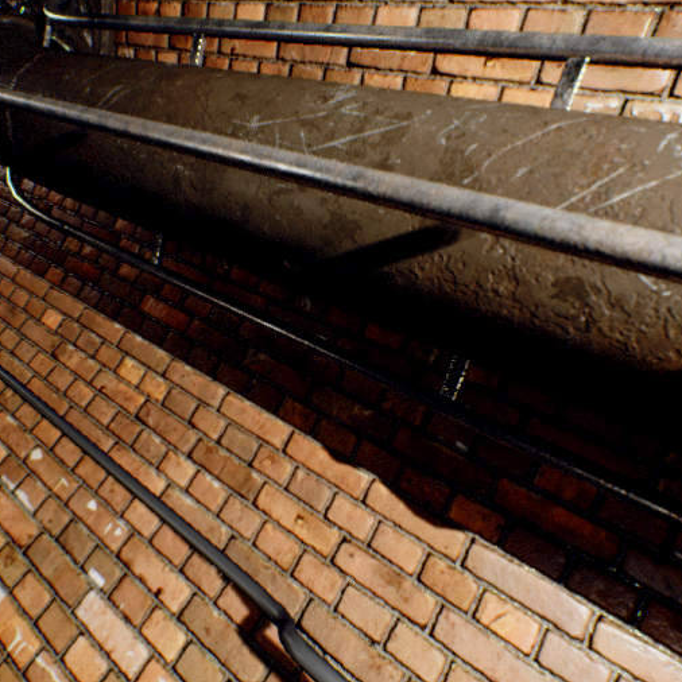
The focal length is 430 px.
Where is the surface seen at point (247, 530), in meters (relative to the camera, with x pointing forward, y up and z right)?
(1.36, -0.60, -0.30)

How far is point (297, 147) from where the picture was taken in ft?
2.65

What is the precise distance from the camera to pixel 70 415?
5.75ft

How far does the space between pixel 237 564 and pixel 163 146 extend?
3.71ft

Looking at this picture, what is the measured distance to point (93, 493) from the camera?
1.55m

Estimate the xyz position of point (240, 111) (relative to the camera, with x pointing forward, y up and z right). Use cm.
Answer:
(89, 48, -21)

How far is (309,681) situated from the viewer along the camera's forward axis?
3.70 feet

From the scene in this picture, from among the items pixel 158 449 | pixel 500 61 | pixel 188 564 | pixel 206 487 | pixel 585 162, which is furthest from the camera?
pixel 158 449

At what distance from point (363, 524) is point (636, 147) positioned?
110 centimetres

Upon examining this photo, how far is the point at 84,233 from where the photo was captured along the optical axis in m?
1.53

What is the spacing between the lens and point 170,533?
1.41 metres

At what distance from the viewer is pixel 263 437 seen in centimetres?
147

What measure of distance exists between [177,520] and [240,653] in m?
0.42

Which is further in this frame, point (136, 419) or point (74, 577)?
point (136, 419)

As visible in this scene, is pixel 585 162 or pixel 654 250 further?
pixel 585 162

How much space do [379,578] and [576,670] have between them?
19.2 inches

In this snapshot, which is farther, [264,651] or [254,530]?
[254,530]

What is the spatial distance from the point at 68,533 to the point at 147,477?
315 mm

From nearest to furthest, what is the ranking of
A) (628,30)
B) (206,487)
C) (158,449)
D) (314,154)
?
(314,154)
(628,30)
(206,487)
(158,449)

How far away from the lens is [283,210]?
2.74 feet

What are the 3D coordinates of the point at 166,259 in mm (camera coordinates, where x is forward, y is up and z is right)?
(1876, 356, -766)

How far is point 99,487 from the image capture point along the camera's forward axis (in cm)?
155

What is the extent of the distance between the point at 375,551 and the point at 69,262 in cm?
198
